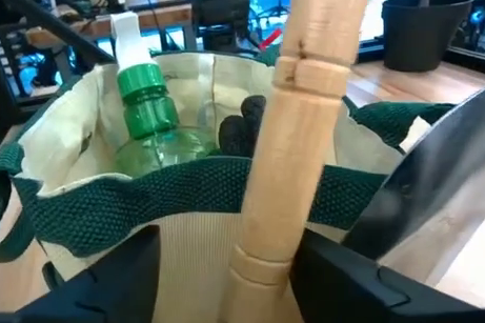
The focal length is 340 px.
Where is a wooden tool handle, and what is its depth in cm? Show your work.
Position in the image: (319, 47)
Endpoints: (254, 152), (322, 169)
Size in the image = sqrt((322 - 254)^2 + (169 - 152)^2) = 70 px
Real size: about 1.6 cm
Depth = focal length * real size / size in the image = 340 * 1.6 / 70 = 7.8 cm
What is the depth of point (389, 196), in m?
0.10
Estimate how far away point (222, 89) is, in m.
0.22
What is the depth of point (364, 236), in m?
0.10
